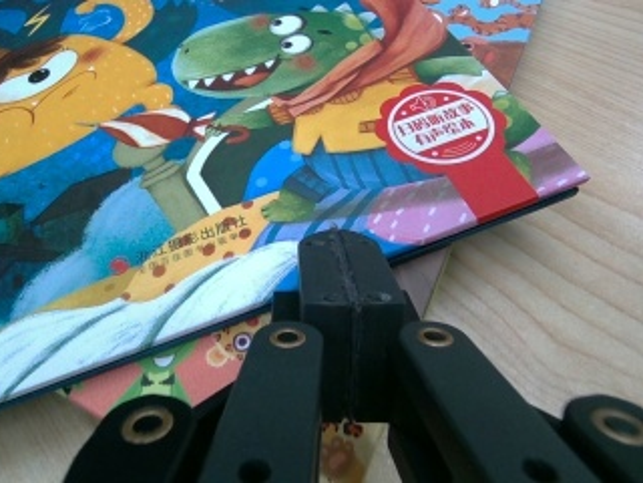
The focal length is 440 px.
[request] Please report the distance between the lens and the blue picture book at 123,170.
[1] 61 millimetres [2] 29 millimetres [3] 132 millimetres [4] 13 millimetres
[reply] 3
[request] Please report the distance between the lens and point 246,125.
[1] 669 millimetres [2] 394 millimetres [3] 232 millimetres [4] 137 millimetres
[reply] 4
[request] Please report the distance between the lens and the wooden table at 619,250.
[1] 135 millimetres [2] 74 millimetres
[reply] 1
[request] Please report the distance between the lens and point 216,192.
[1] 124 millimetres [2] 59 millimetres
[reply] 1
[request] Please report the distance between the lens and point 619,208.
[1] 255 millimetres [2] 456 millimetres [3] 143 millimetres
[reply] 3
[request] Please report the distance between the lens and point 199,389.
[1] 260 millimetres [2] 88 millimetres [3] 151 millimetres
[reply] 2
